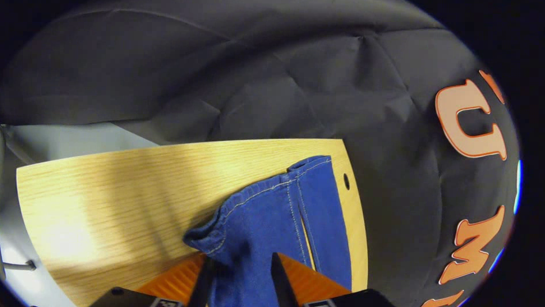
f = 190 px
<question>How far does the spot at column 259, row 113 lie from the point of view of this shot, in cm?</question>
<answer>75.1cm</answer>
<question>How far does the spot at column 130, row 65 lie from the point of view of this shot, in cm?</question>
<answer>35.4cm</answer>
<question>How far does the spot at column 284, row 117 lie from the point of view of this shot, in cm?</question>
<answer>74.0cm</answer>
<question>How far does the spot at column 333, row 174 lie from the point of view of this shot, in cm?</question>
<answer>43.7cm</answer>
